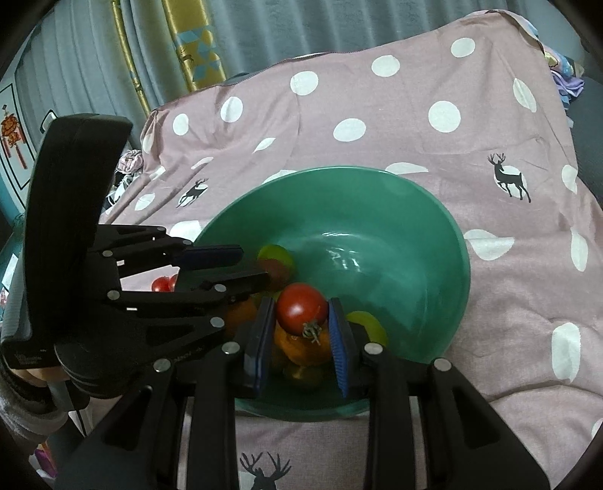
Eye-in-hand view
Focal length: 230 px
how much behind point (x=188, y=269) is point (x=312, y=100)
Approx. 12.0 in.
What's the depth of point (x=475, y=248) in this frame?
Approx. 7.5 in.
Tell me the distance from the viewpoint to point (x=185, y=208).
Approx. 15.4 in.
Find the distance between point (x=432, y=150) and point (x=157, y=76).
Approx. 46.0 in.
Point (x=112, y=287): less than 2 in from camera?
No.
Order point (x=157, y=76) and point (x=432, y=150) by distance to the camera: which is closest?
Point (x=432, y=150).
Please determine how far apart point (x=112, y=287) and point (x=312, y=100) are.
Approx. 20.9 in.
